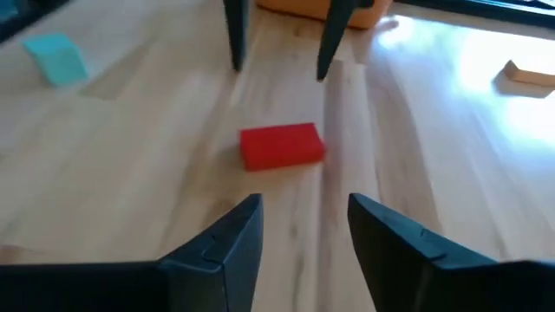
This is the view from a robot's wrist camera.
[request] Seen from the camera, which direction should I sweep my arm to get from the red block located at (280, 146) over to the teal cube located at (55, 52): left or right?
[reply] Left
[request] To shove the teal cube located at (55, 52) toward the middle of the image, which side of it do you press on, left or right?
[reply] Left
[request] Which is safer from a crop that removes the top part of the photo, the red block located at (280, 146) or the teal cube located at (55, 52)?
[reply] The red block
